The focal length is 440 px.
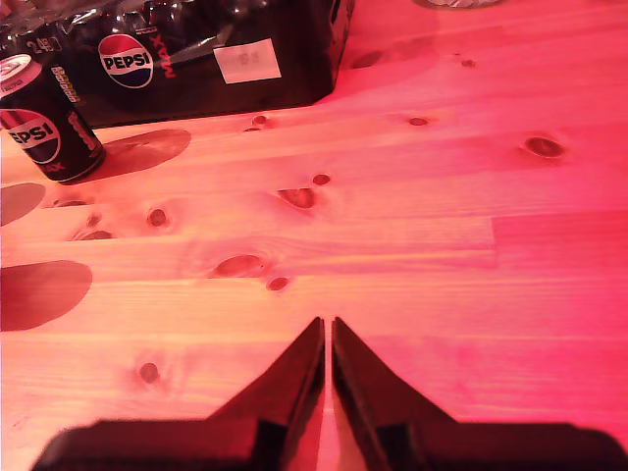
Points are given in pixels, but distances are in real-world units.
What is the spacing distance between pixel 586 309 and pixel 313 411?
219mm

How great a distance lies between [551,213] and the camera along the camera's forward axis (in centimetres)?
30.9

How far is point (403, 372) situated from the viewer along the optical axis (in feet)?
0.849

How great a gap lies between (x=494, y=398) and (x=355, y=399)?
7.16 inches

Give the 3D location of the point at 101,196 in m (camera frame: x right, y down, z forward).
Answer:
(-0.218, -0.041, 0.444)

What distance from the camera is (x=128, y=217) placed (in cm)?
41.2

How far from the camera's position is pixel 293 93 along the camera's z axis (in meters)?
0.460

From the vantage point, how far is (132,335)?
1.055ft

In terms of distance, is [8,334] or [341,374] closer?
[341,374]

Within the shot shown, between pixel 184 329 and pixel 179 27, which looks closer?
pixel 184 329

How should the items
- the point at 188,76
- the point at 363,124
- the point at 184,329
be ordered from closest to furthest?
the point at 184,329 → the point at 363,124 → the point at 188,76

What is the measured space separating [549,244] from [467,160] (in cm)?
10.1

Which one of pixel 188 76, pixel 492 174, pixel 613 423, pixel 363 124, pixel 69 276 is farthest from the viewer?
pixel 188 76

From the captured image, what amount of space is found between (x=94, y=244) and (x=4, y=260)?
0.309 feet

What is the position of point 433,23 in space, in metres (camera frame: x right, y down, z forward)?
(0.132, -0.252, 0.524)

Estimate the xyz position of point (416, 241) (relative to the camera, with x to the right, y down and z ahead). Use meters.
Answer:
(0.069, 0.003, 0.319)

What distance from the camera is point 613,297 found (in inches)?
10.21

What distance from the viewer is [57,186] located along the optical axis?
0.474m

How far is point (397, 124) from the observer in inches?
16.29

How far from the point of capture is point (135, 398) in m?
0.287

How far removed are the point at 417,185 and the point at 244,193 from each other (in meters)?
0.152

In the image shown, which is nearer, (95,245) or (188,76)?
(95,245)

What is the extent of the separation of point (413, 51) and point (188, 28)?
238 mm
